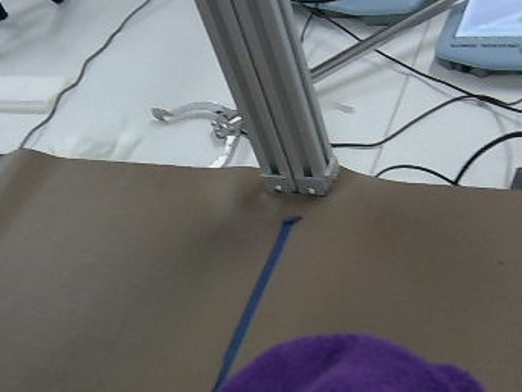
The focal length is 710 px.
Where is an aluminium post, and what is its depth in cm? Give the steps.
Pixel: (249, 41)
Edges: (214, 51), (294, 25)
Size in the image = √((294 - 214)² + (51 - 25)²) = 84 px
True size ≈ 6.6 cm
Depth = focal length × true size / size in the image = 710 × 6.6 / 84 = 55.8 cm
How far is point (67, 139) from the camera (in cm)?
101.1
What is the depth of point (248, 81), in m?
0.563
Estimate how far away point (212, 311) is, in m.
0.595
